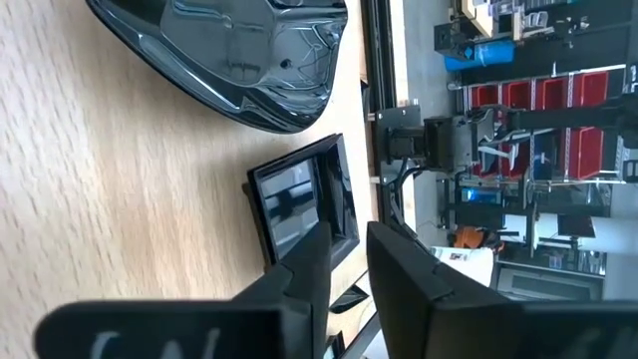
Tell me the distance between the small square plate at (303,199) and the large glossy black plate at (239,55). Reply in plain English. roughly 7 cm
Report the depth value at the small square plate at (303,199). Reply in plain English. Somewhere near 15 cm.
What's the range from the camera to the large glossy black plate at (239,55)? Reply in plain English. Estimated at 10 cm.
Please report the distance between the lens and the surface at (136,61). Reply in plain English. 10 cm or so.
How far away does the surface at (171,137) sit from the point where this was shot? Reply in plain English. The camera is 11 cm from the surface at (171,137).
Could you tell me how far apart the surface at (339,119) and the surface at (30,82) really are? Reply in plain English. 14 cm or so.
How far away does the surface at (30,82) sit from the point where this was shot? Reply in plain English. About 8 cm.
